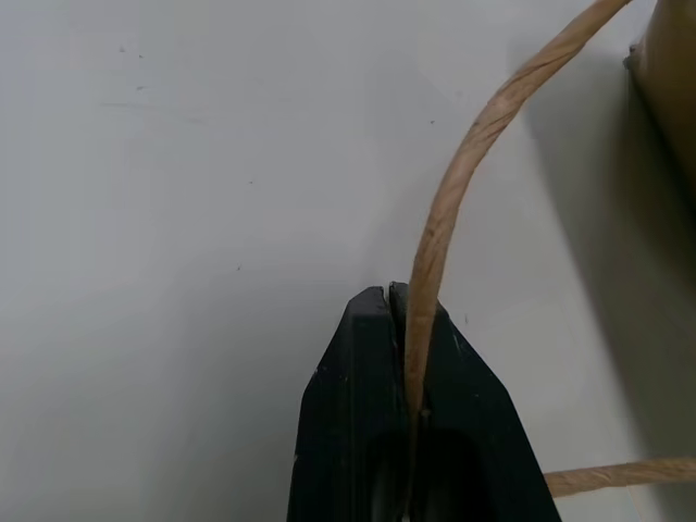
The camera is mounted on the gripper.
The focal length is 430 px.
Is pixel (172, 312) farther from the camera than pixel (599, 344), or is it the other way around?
pixel (599, 344)
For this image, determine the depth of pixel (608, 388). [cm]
11.2 cm
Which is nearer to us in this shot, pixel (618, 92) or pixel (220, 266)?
pixel (220, 266)
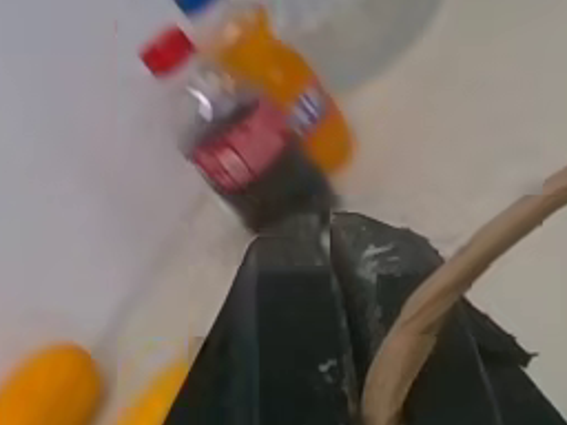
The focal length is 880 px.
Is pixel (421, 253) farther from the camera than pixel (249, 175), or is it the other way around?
pixel (249, 175)
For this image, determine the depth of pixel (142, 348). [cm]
57.0 cm
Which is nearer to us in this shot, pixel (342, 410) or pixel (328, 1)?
pixel (342, 410)
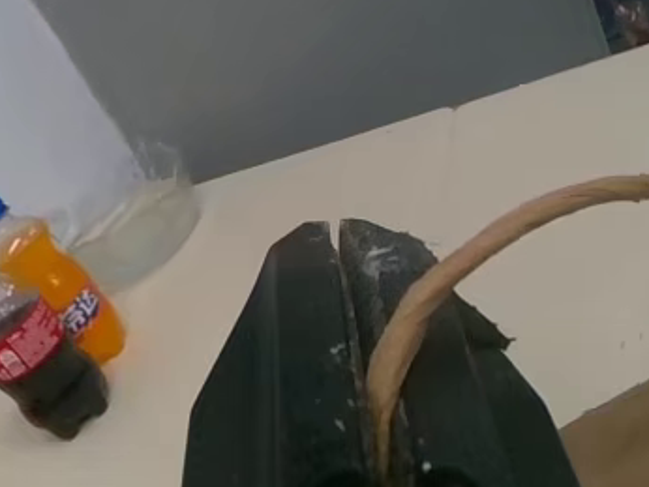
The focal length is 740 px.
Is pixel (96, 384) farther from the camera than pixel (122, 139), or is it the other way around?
pixel (122, 139)
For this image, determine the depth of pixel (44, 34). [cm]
77.0 cm
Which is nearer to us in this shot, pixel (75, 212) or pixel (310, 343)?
pixel (310, 343)
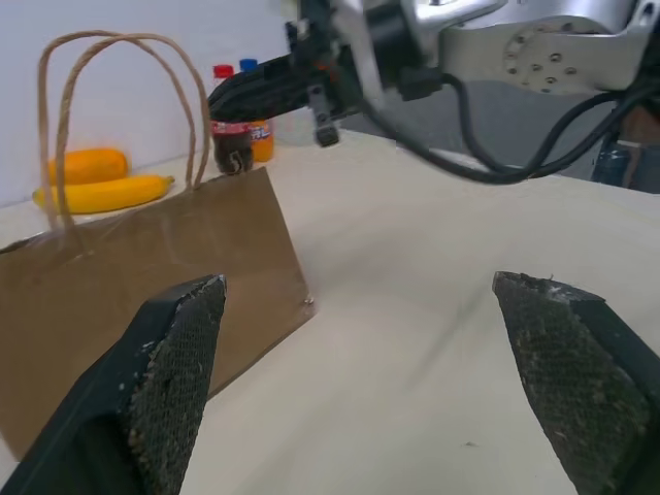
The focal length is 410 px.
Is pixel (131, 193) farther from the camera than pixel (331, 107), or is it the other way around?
pixel (131, 193)
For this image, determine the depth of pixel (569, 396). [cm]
7.3 cm
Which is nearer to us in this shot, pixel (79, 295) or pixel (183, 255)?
pixel (79, 295)
